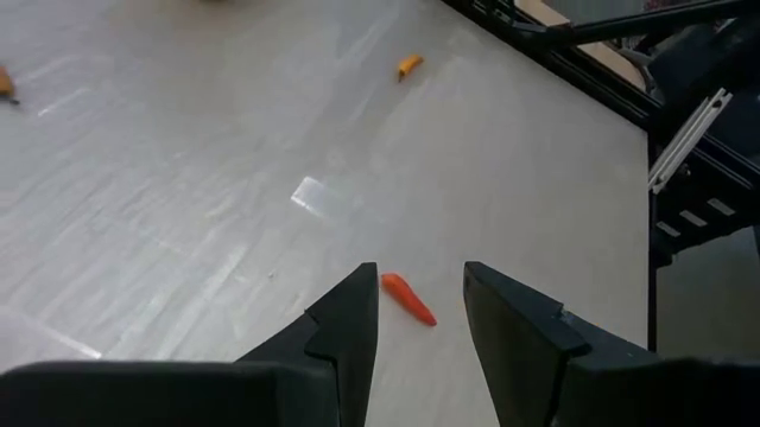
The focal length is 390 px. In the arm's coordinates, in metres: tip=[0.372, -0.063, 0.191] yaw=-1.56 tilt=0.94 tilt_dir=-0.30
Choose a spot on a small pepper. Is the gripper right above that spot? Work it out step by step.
Small pepper: pixel (407, 300)
Where the gripper would land: (290, 375)
Error right in the image ≈ 0.085 m
Error up in the image ≈ 0.059 m
Image right, in the arm's axes = (cos(yaw), sin(yaw)) = (cos(-1.56), sin(-1.56)) = (0.011, -1.000)
Image up, in the arm's axes = (-sin(yaw), cos(yaw)) = (1.000, 0.011)
Move = error right * image right + error up * image up = 0.085 * (0.011, -1.000) + 0.059 * (1.000, 0.011) = (0.060, -0.084) m
Target = tip + move = (0.372, -0.063) + (0.060, -0.084) = (0.432, -0.147) m
Length of the move = sqrt(0.060^2 + (-0.084)^2) = 0.103 m
Lined up (within 0.02 m)? 0.103 >= 0.02, so no
